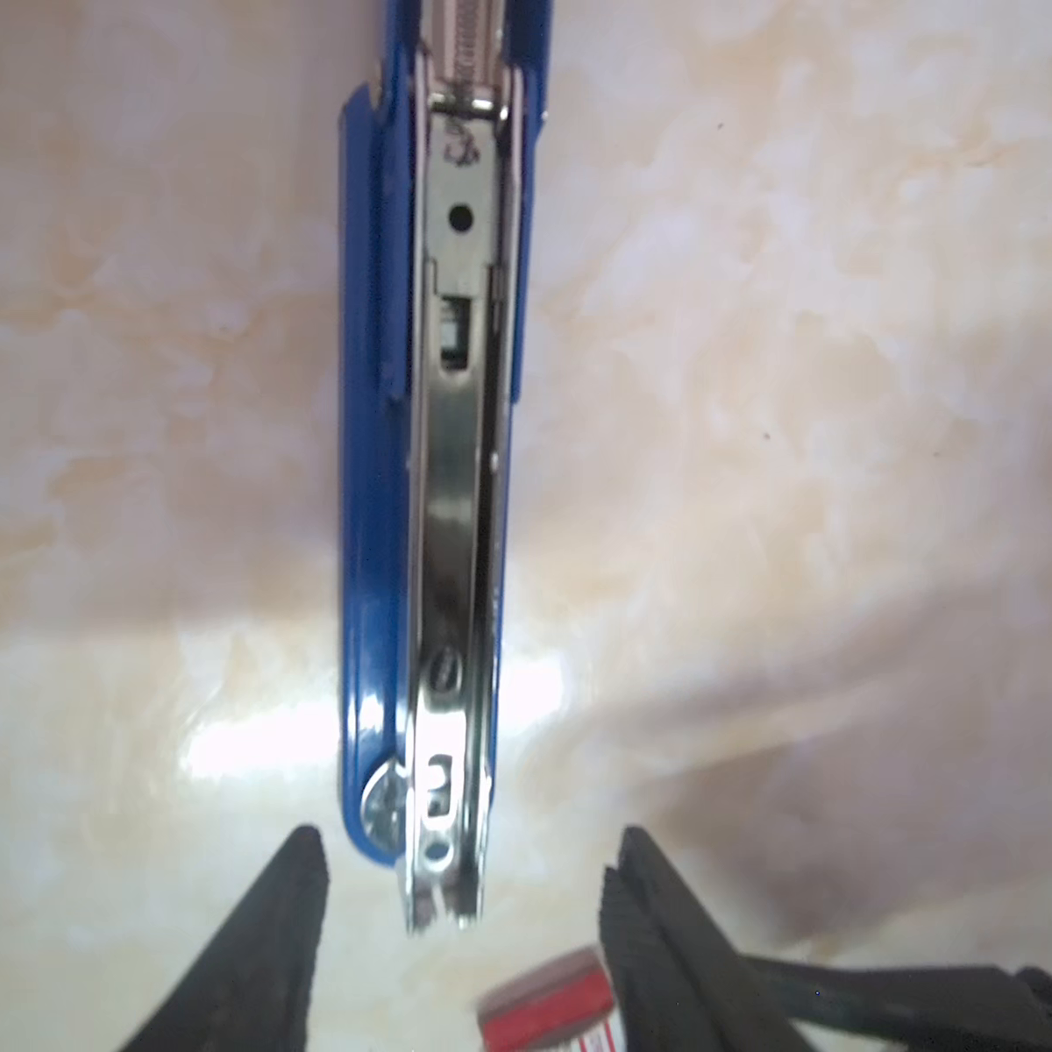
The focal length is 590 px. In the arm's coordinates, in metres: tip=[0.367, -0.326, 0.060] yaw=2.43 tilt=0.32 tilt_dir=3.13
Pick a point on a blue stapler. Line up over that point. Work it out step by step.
Blue stapler: at (443, 122)
Spot straight below the gripper: (438, 792)
Gap right in the image ≈ 0.002 m
Gap up in the image ≈ 0.103 m
Image right, in the arm's axes = (cos(yaw), sin(yaw)) = (cos(2.43), sin(2.43)) = (-0.757, 0.653)
Image up, in the arm's axes = (-sin(yaw), cos(yaw)) = (-0.653, -0.757)
Move = gap right × image right + gap up × image up = 0.002 × (-0.757, 0.653) + 0.103 × (-0.653, -0.757) = (-0.069, -0.077) m
New position = tip + move = (0.367, -0.326) + (-0.069, -0.077) = (0.298, -0.403) m
Distance to move = √((-0.069)² + (-0.077)²) = 0.103 m
Already lined up (within 0.02 m)? 0.103 ≥ 0.02, so no
